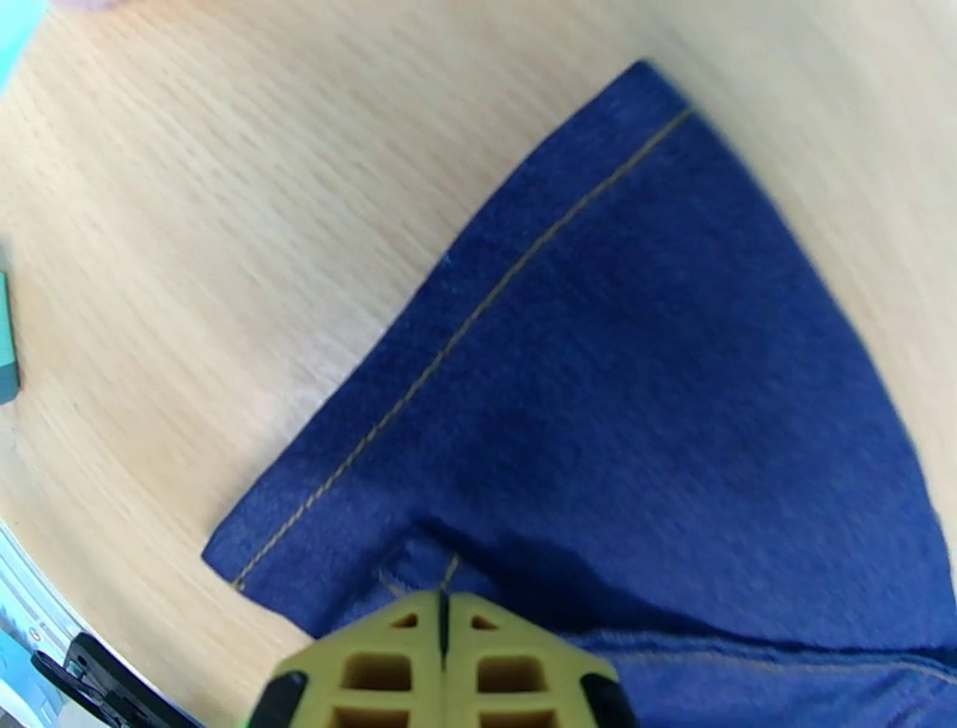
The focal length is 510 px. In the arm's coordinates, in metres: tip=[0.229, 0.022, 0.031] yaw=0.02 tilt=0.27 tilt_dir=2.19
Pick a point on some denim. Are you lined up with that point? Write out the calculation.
Denim: at (622, 428)
Going straight down, the gripper lands at: (474, 549)
Offset right in the picture ~ 0.031 m
Offset up in the picture ~ 0.032 m
Picture right, in the arm's axes = (cos(yaw), sin(yaw)) = (cos(0.02), sin(0.02)) = (1.000, 0.020)
Picture up, in the arm's axes = (-sin(yaw), cos(yaw)) = (-0.020, 1.000)
Move = offset right * picture right + offset up * picture up = 0.031 * (1.000, 0.020) + 0.032 * (-0.020, 1.000) = (0.030, 0.033) m
Target = tip + move = (0.229, 0.022) + (0.030, 0.033) = (0.259, 0.055) m
Length of the move = sqrt(0.030**2 + 0.033**2) = 0.045 m
Lined up (within 0.02 m)? 0.045 >= 0.02, so no
